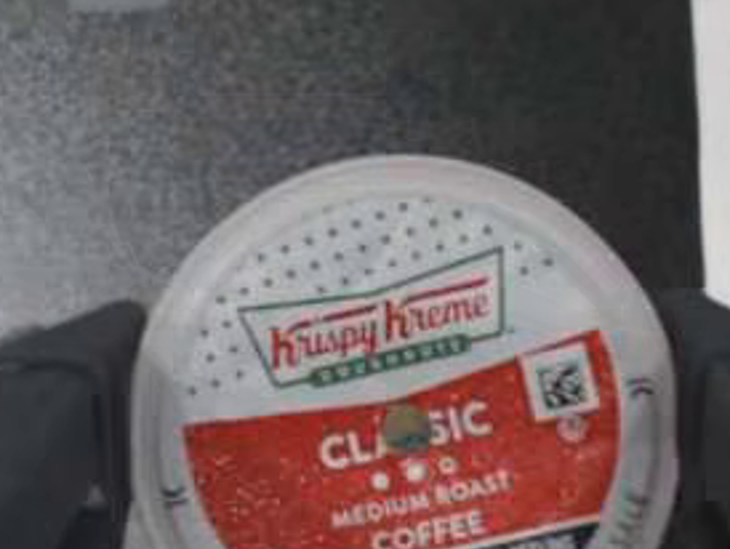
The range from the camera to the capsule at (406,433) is 12.0 centimeters.
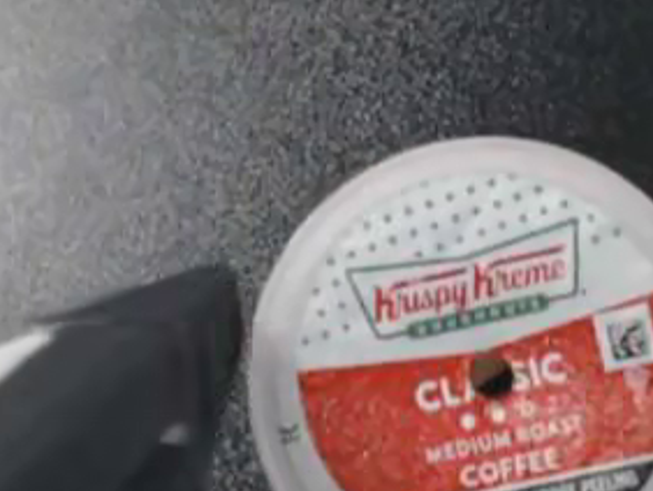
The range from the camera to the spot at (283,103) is 19.6 centimeters.
